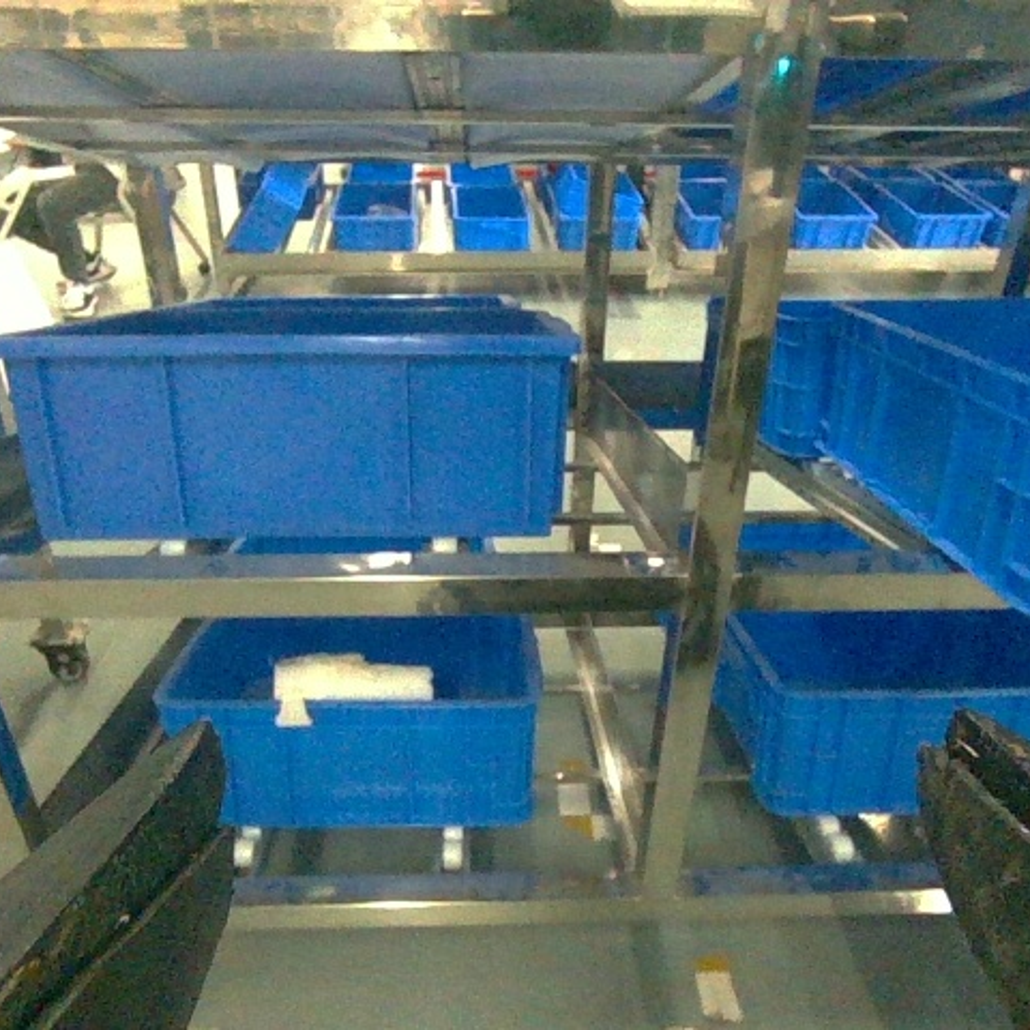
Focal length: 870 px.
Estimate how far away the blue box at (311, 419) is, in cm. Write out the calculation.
Real size ≈ 44.1 cm
Edge pixels: (18, 419), (563, 419)
Size in pixels = 563 - 18 = 545 px
Depth = focal length * real size / size in pixels = 870 * 44.1 / 545 = 70.4 cm
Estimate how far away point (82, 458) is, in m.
0.708
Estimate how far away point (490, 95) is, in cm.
69.6
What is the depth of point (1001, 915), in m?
0.087
